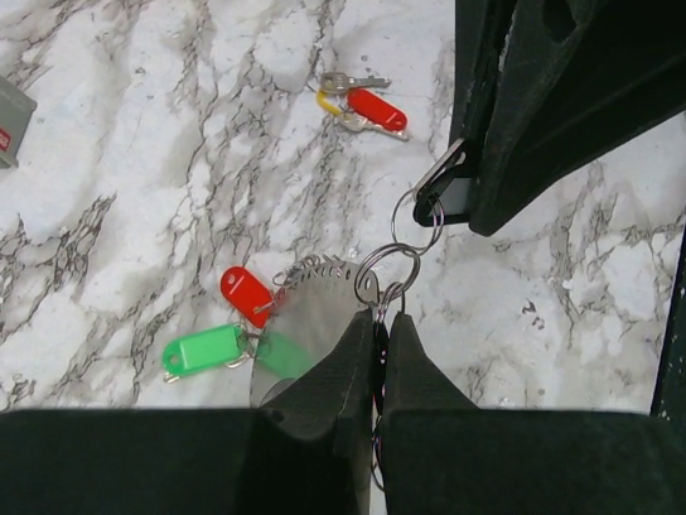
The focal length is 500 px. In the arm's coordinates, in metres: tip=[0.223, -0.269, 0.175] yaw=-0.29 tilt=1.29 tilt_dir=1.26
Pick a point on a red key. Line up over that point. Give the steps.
Red key: pixel (362, 100)
Spot straight below the gripper: (374, 401)
Offset right in the picture ≈ -0.015 m
Offset up in the picture ≈ 0.215 m
Picture right, in the arm's axes = (cos(yaw), sin(yaw)) = (cos(-0.29), sin(-0.29)) = (0.958, -0.286)
Picture up, in the arm's axes = (-sin(yaw), cos(yaw)) = (0.286, 0.958)
Move = offset right × picture right + offset up × picture up = -0.015 × (0.958, -0.286) + 0.215 × (0.286, 0.958) = (0.047, 0.210) m
Target = tip + move = (0.223, -0.269) + (0.047, 0.210) = (0.270, -0.059) m
Distance to move = √(0.047² + 0.210²) = 0.215 m
Lined up before the move (within 0.02 m)? 0.215 ≥ 0.02, so no
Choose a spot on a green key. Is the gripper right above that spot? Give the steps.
Green key: pixel (217, 346)
Spot straight below the gripper: (374, 401)
Offset right in the picture ≈ -0.092 m
Offset up in the picture ≈ 0.028 m
Picture right, in the arm's axes = (cos(yaw), sin(yaw)) = (cos(-0.29), sin(-0.29)) = (0.958, -0.286)
Picture up, in the arm's axes = (-sin(yaw), cos(yaw)) = (0.286, 0.958)
Move = offset right × picture right + offset up × picture up = -0.092 × (0.958, -0.286) + 0.028 × (0.286, 0.958) = (-0.080, 0.053) m
Target = tip + move = (0.223, -0.269) + (-0.080, 0.053) = (0.143, -0.216) m
Distance to move = √((-0.080)² + 0.053²) = 0.096 m
Lined up (within 0.02 m)? 0.096 ≥ 0.02, so no
